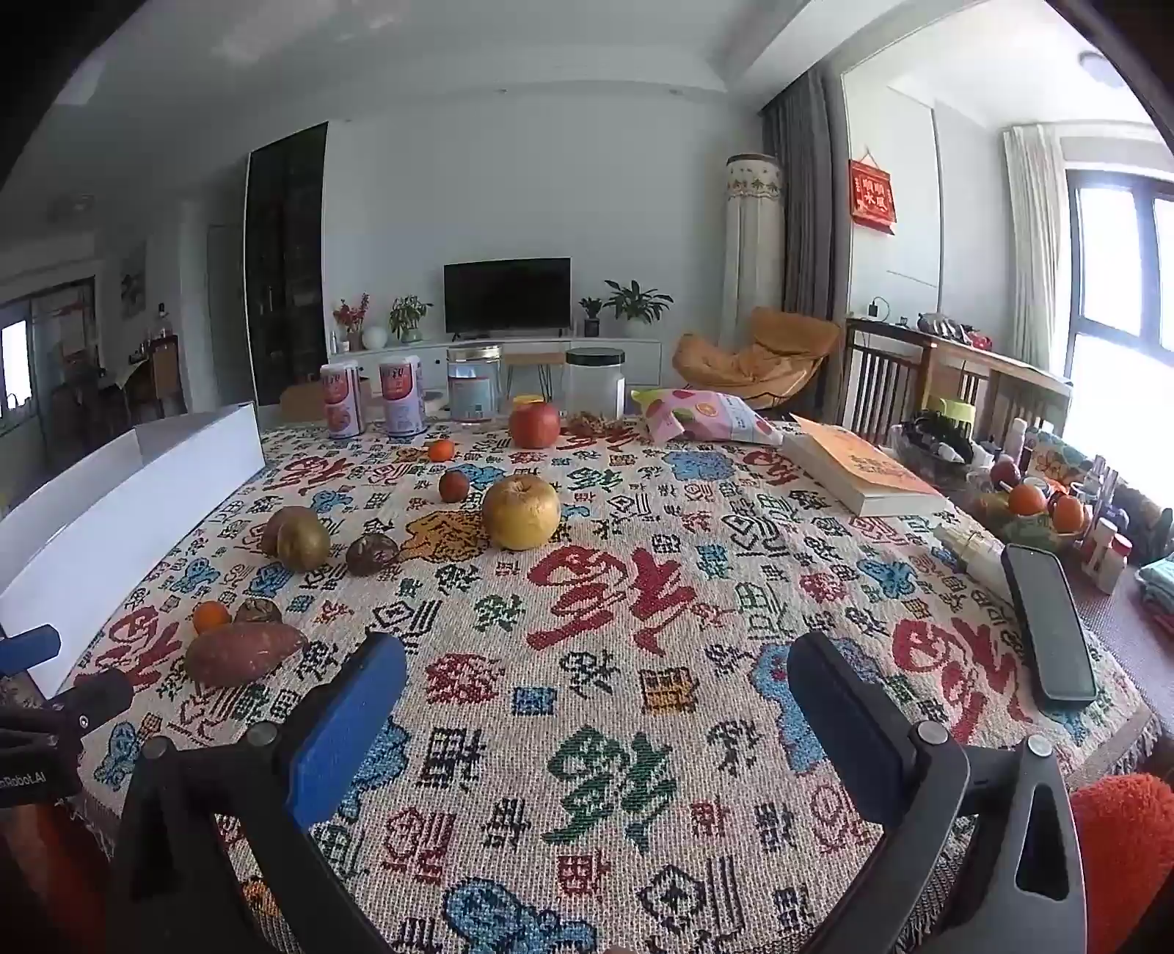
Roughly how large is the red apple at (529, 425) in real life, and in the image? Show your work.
True span ≈ 6.7 cm
Opposite edges: (509, 425), (560, 425)
Span in the image = 560 − 509 = 51 px
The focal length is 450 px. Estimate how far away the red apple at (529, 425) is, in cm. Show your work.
Distance = focal length × true span ÷ span in the image = 450 × 6.7 ÷ 51 = 59.1 cm
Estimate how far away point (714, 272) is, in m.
2.767
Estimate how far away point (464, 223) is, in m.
2.591
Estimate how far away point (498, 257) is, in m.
2.719
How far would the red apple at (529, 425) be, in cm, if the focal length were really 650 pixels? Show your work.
Distance = focal length × true span ÷ span in the image = 650 × 6.7 ÷ 51 = 85.4 cm
